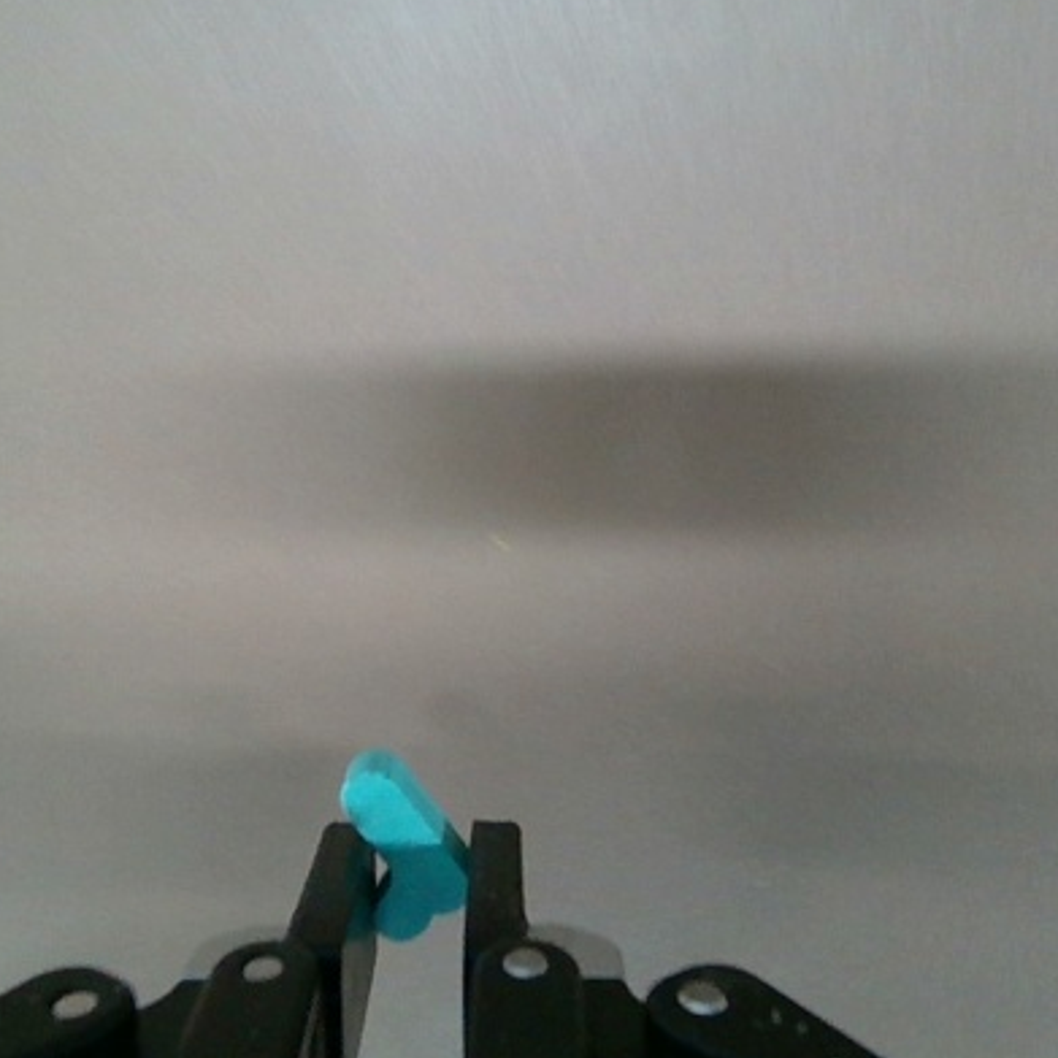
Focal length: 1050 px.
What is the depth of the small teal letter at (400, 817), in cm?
15.0
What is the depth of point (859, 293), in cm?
16.9
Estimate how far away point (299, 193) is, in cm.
17.5
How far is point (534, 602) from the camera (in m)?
0.190
